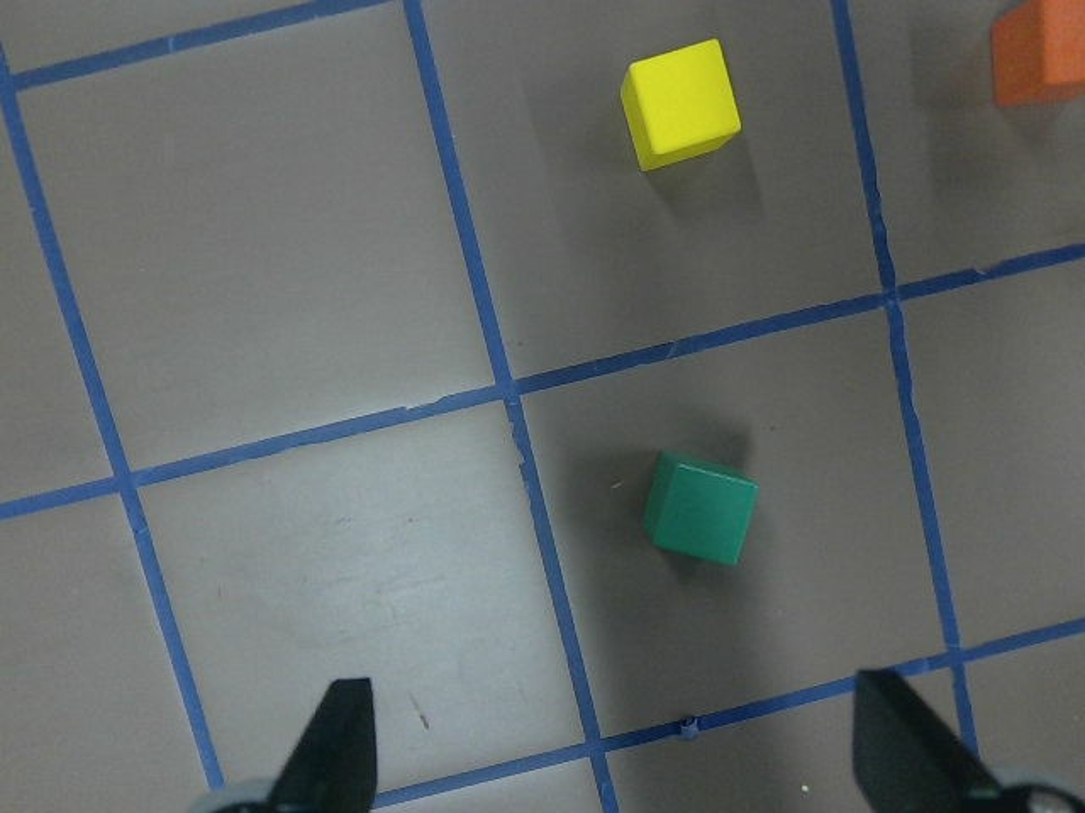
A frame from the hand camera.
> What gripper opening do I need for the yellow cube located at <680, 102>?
Roughly 2.4 in.
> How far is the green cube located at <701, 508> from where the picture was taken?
Roughly 17.4 in.
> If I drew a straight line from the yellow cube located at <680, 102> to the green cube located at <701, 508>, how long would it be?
Roughly 8.7 in.
